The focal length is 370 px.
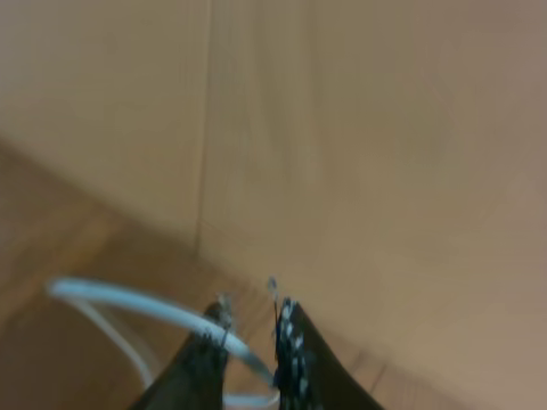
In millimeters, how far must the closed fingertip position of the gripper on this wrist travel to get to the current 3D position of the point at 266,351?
252

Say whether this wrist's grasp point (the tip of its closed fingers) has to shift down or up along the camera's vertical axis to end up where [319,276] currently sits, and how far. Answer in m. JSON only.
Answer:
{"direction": "down", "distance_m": 0.025}

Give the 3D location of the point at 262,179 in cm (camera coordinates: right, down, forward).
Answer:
(-0.9, -2.0, 28.3)

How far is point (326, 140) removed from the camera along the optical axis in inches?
9.55

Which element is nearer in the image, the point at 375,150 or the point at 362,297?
the point at 375,150

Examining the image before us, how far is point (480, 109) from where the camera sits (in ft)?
0.64

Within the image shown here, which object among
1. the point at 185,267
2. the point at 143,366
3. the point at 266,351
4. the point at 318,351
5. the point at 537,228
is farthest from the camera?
the point at 185,267

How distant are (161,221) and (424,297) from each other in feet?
0.81

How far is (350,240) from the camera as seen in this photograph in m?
0.28

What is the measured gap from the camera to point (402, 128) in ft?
0.71

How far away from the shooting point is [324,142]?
244mm

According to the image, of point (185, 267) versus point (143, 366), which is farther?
point (185, 267)

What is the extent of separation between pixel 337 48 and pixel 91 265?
306mm

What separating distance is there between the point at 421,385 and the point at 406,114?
242mm

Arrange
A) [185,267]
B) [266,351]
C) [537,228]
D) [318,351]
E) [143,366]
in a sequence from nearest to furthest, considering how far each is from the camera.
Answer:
[318,351]
[537,228]
[143,366]
[266,351]
[185,267]

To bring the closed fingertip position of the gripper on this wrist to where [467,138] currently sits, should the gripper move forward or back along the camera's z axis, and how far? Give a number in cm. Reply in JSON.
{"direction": "forward", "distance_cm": 11.1}

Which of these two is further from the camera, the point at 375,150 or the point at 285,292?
the point at 285,292

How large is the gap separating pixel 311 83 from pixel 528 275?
0.569 feet

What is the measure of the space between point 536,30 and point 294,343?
0.592 ft

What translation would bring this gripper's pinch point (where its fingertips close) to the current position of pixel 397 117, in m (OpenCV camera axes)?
(0.077, -0.084, 0.121)

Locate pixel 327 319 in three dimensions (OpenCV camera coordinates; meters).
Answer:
(0.048, 0.103, 0.336)

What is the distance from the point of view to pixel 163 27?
0.25 metres

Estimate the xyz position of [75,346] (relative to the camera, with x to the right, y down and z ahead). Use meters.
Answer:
(-0.165, 0.119, 0.296)

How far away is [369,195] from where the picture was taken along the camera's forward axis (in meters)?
0.25

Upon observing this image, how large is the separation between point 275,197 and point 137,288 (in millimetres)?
173

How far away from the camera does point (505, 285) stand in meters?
0.24

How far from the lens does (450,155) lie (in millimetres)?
214
